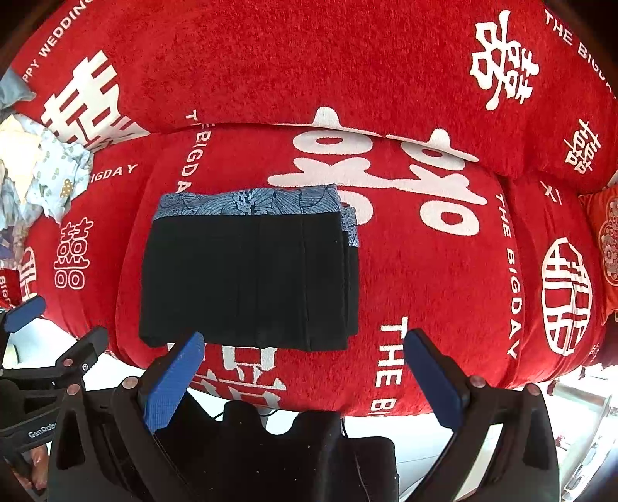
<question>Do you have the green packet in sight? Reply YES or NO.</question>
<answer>NO</answer>
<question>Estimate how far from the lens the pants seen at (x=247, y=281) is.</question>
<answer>26.9 cm</answer>
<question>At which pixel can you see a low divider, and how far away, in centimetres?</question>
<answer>No low divider visible</answer>
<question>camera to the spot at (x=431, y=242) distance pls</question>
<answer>32.7 cm</answer>
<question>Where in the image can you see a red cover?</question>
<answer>(x=425, y=270)</answer>
